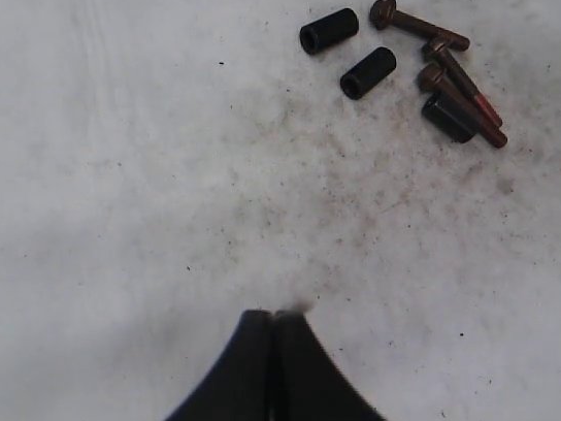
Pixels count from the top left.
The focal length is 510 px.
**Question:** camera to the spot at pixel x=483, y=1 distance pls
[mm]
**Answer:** roughly 378mm

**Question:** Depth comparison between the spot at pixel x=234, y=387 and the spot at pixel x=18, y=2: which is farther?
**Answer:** the spot at pixel x=18, y=2

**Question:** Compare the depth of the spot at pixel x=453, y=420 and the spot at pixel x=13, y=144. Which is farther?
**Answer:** the spot at pixel x=453, y=420

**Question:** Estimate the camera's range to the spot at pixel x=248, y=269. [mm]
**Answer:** roughly 272mm

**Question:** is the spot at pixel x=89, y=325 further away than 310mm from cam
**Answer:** no

